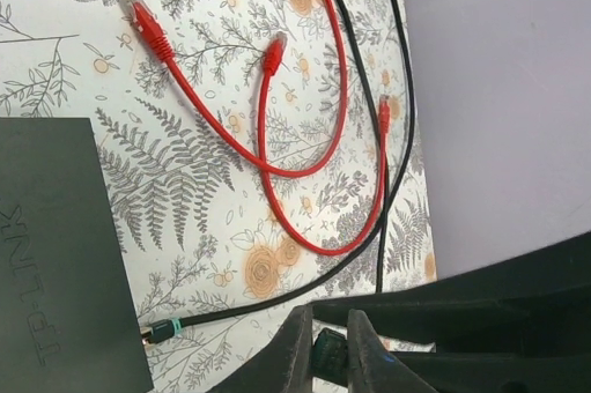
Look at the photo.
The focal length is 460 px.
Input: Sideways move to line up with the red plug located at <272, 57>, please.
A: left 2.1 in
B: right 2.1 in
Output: A
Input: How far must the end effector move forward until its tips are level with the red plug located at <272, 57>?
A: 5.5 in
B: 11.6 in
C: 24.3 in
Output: B
